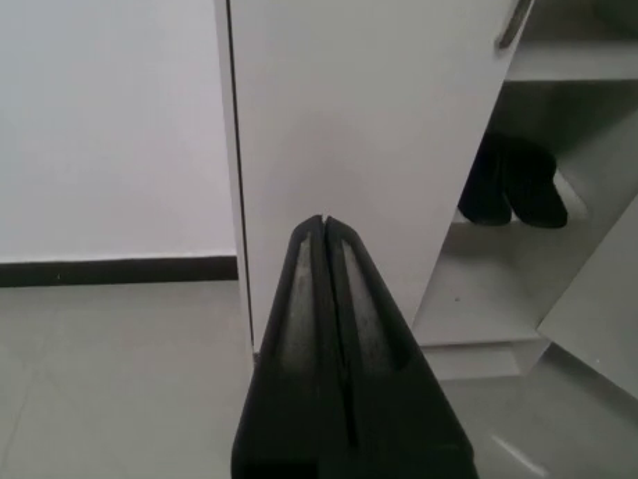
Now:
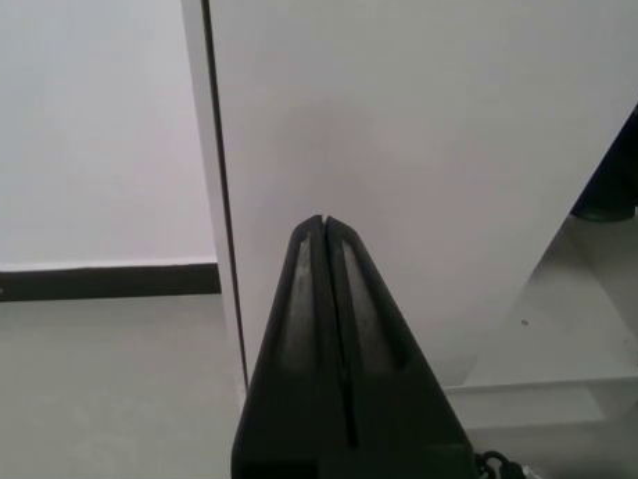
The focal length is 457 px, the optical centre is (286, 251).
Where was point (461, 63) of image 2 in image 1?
[376, 147]
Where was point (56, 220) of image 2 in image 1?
[109, 222]
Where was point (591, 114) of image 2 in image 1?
[452, 170]
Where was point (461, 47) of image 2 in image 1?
[375, 141]
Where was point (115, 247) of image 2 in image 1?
[152, 243]
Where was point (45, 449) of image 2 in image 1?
[103, 392]
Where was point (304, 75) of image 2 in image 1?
[297, 154]
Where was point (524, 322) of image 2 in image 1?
[456, 299]
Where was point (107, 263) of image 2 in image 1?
[145, 255]
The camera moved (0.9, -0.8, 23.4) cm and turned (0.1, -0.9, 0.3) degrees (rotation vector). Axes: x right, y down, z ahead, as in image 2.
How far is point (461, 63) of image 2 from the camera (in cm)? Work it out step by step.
Match in image 1: (376, 147)
Lens distortion: small
With the camera's turn undone = (376, 147) rotated by (-0.1, 0.9, -0.3) degrees = (383, 147)
Shift in y = 147 − 63 = 84 px
Pixels from centre = 147 − 251 = -104 px
Depth = (focal length × move down − pixels from centre × move ahead) ÷ shift = (457 × (-0.8) − (-104) × 23.4) ÷ 84 = (-365.6 − (-2433.6)) ÷ 84 = 2068 ÷ 84 = 24.6 cm
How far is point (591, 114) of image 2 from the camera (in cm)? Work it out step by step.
Match in image 1: (452, 170)
Lens distortion: small
With the camera's turn undone = (452, 170) rotated by (-0.1, 0.9, -0.3) degrees = (460, 169)
Shift in x = 460 − 591 = -131 px
Pixels from centre = 460 − 286 = 174 px
Depth = (focal length × move right − pixels from centre × move ahead) ÷ shift = (457 × 0.9 − 174 × 23.4) ÷ (-131) = (411.3 − 4071.6) ÷ (-131) = -3660.3 ÷ (-131) = 27.9 cm
